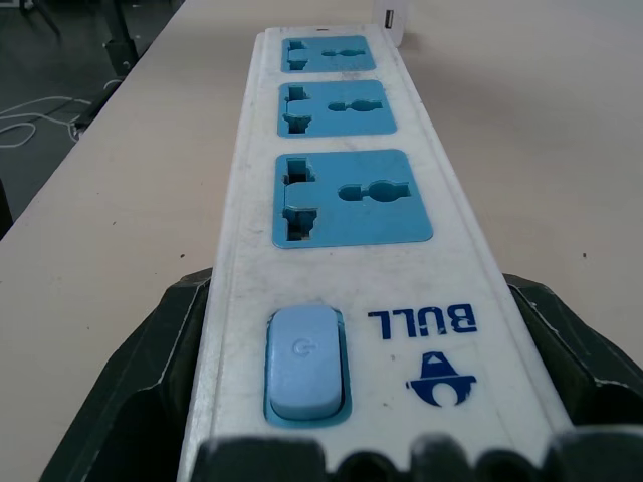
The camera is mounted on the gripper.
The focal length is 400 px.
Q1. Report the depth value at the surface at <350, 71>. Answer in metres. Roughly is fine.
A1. 0.13 meters.

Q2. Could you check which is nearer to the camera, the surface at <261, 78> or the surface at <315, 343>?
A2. I'd say the surface at <315, 343>.

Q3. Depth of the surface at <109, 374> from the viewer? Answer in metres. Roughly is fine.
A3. That's 0.06 meters.

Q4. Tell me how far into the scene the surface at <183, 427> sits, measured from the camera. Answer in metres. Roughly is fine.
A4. That's 0.06 meters.

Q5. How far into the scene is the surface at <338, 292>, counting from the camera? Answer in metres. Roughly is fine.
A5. Somewhere near 0.07 meters.

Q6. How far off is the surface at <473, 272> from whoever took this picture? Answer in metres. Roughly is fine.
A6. Close to 0.07 meters.

